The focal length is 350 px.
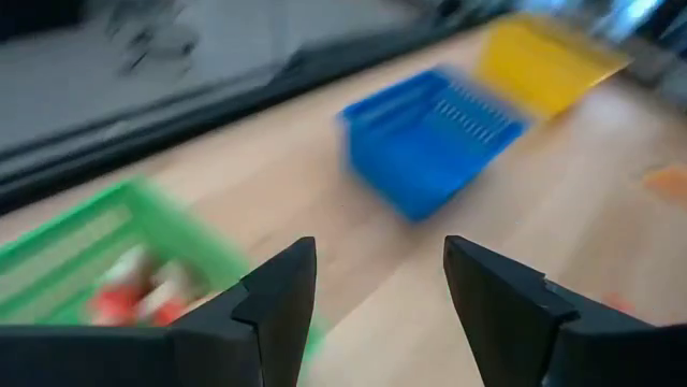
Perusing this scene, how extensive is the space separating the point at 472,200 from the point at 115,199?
0.289 metres

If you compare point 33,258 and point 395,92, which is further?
point 395,92

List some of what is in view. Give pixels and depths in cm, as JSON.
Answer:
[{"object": "green basket", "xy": [98, 270], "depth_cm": 21.6}]

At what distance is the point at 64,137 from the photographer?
132.1 centimetres

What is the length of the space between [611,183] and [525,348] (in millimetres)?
423

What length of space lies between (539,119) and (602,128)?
0.319 ft

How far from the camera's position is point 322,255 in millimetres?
265

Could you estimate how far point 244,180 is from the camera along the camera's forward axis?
297 millimetres

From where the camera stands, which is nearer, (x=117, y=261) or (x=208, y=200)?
(x=117, y=261)

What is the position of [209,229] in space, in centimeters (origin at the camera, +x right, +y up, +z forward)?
(-10.2, -2.4, 26.1)

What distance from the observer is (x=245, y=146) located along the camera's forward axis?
32.3 centimetres

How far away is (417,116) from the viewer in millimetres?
386

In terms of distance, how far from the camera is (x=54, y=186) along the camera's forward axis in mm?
253

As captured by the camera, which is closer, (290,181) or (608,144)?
(290,181)

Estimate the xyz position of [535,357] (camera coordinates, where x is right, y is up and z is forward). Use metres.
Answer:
(0.035, -0.030, 0.064)

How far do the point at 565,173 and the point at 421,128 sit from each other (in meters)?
0.169

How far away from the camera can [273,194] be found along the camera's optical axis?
0.294m

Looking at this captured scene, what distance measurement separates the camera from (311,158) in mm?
329
